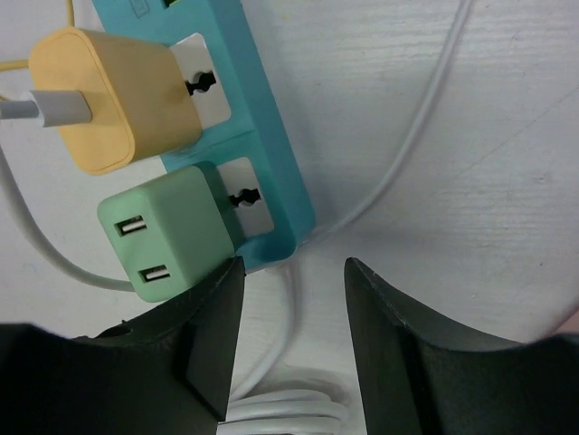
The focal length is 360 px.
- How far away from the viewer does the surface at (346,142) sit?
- It's roughly 0.161 meters from the lens.
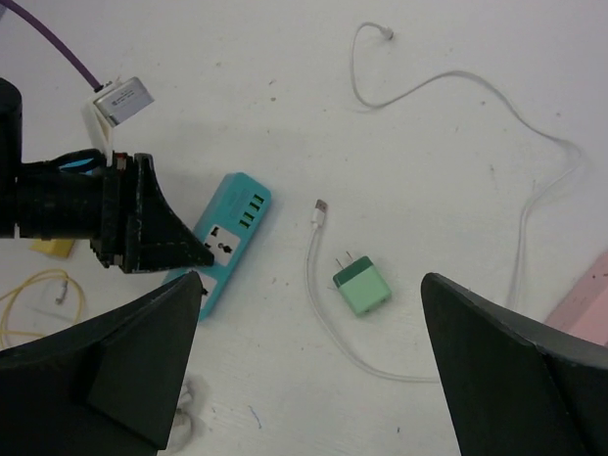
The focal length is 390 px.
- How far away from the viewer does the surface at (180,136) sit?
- It's roughly 0.507 meters from the lens.
